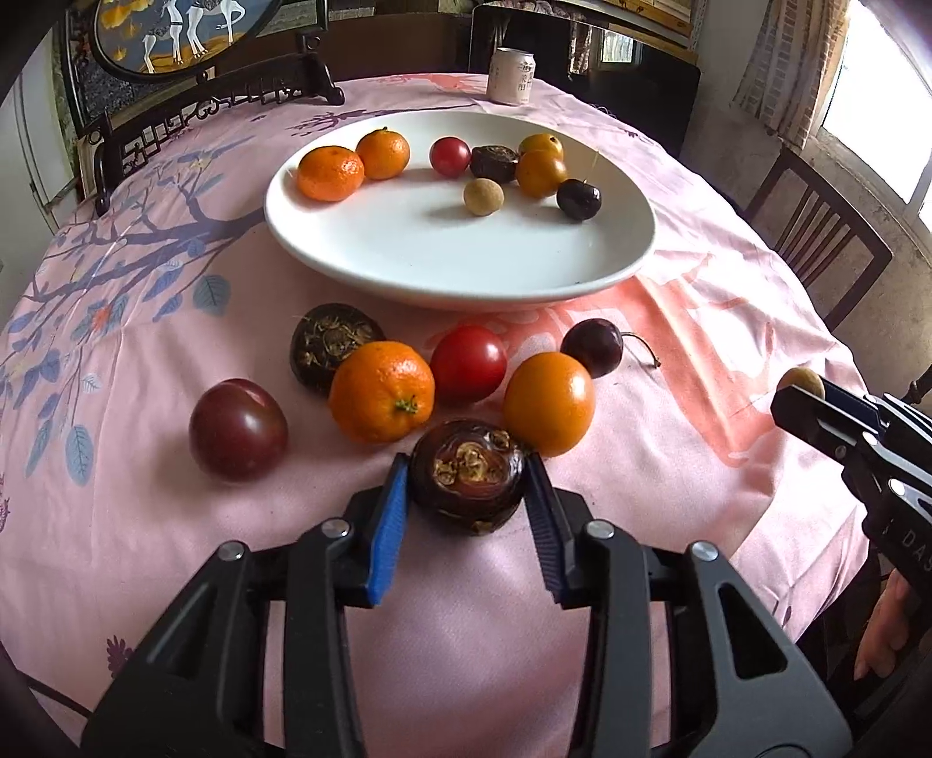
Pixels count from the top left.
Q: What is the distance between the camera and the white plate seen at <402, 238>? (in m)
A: 0.197 metres.
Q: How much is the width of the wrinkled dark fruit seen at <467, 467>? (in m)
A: 0.039 metres.
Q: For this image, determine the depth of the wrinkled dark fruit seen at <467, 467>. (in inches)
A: 4.4 inches.
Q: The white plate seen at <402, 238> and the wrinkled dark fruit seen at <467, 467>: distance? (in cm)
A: 14.3 centimetres.
